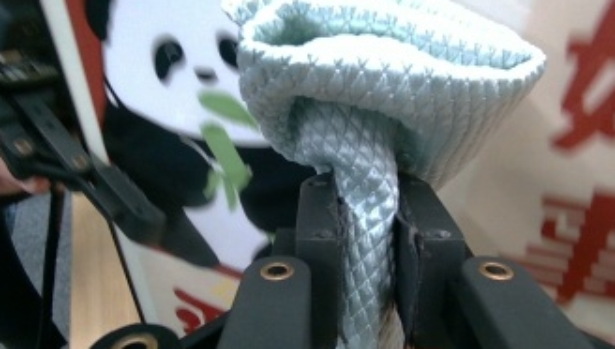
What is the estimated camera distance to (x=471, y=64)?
7.5 centimetres

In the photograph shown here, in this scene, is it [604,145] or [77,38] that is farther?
[77,38]

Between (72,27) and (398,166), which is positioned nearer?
(398,166)

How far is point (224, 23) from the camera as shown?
133 mm

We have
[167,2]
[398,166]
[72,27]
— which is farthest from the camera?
[72,27]

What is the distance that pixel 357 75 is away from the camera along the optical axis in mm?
75

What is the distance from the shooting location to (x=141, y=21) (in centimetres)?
14.7

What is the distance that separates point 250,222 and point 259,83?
100mm

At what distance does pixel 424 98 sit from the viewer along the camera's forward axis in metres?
0.075

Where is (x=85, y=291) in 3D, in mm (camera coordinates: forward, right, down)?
(372, -200, 106)

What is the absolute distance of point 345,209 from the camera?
8.7 centimetres

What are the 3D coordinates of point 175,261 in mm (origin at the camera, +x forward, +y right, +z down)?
(208, -66, 44)

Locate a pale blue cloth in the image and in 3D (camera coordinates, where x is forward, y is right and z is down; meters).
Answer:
(374, 83), at (0.075, 0.012, -0.017)

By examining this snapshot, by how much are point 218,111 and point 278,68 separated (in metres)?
0.079

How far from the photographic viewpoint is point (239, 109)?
0.147 m

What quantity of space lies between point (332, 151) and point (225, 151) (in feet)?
0.265

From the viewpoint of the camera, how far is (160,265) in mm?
214

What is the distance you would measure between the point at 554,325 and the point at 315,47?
0.060 metres
